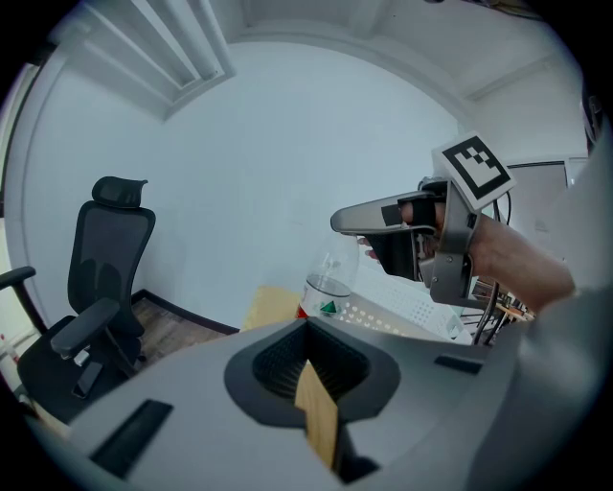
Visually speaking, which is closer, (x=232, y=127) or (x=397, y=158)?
(x=232, y=127)

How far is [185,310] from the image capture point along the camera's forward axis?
1004 mm

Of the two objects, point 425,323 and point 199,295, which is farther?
point 199,295

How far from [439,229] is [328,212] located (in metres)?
0.82

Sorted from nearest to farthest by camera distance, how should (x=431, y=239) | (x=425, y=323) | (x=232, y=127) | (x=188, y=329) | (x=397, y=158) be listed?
(x=431, y=239) → (x=425, y=323) → (x=232, y=127) → (x=397, y=158) → (x=188, y=329)

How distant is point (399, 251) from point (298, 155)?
35.13 inches

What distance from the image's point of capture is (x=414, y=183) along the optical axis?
89.2cm

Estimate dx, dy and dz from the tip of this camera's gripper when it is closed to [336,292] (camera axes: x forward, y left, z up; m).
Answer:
(0.048, -0.027, 0.001)

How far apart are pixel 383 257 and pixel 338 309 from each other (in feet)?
0.29

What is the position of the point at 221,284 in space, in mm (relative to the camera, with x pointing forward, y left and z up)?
(965, 620, -282)

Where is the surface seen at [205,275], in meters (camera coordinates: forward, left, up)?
(0.946, 0.748, -0.221)

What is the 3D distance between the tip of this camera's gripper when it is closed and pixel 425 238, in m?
0.14

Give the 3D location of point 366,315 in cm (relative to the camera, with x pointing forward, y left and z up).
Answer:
(23.3, -10.7, -12.5)

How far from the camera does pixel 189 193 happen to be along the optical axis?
2.711 ft

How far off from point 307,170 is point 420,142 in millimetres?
969

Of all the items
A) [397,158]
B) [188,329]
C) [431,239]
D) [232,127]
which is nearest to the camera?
[431,239]

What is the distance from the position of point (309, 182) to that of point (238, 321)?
1.17 m

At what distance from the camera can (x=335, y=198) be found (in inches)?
34.92

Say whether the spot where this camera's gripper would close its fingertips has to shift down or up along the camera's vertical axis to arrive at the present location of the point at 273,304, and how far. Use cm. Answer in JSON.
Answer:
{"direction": "down", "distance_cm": 15.5}

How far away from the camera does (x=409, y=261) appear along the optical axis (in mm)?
158

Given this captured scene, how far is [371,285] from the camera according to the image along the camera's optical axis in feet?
1.50

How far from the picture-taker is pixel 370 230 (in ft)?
0.45

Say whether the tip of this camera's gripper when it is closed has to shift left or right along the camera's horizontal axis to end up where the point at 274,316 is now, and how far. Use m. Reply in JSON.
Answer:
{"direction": "left", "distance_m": 0.108}

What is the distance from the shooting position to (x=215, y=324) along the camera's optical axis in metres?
1.05

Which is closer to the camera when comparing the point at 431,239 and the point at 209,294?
the point at 431,239

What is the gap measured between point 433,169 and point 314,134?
98.1 centimetres

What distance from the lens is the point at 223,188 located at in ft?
2.75
